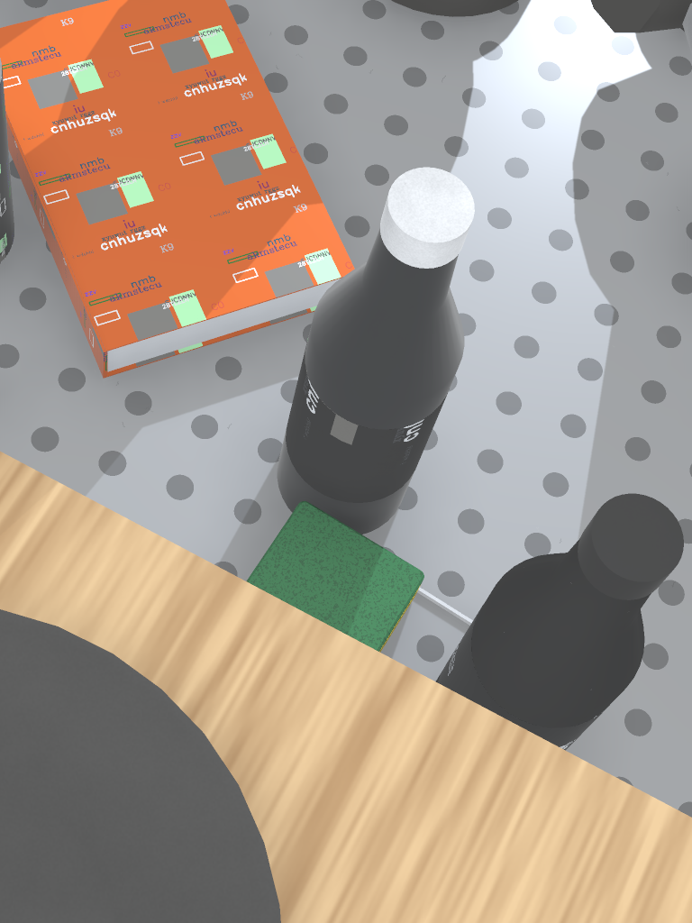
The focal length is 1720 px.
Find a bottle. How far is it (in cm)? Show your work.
Location: (380, 360)
Opposite edges: (311, 323), (457, 369)
Apparent size = sqrt((457 - 311)**2 + (369 - 323)**2) = 153 px
Actual size ~ 5.8 cm
Depth = focal length * actual size / apparent size = 1720 * 5.8 / 153 = 65.2 cm
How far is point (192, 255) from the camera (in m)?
0.798
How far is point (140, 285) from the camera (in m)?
0.788
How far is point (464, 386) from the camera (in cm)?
82.0
